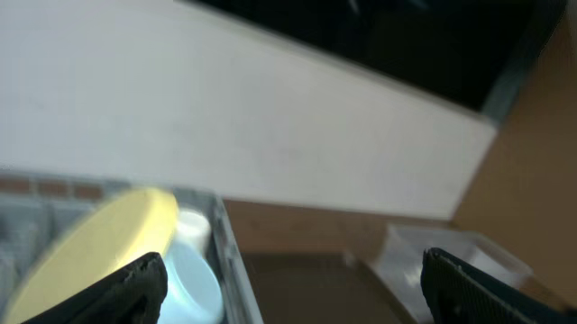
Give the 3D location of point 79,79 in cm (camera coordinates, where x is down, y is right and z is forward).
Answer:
(-14.1, -36.0, 49.4)

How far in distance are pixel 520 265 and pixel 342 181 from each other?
0.430 m

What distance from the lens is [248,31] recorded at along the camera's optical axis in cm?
56.6

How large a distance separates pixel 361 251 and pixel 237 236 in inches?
11.30

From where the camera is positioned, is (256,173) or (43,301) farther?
(256,173)

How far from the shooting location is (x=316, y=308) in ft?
1.479

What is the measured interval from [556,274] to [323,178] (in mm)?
678

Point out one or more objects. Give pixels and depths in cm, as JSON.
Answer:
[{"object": "plate", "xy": [100, 247], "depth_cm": 26.5}]

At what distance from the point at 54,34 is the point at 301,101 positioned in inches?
17.88

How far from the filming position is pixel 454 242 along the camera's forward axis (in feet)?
2.218

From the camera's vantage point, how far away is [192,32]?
1.747ft

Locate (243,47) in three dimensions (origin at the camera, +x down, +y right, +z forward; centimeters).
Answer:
(-22.7, -9.2, 57.4)

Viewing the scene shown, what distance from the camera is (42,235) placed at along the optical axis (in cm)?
36.3

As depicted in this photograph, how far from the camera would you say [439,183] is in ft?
3.195

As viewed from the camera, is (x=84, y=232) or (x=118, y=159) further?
(x=118, y=159)

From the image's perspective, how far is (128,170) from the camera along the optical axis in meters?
0.577

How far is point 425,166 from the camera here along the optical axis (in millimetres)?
912

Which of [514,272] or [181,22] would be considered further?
[514,272]
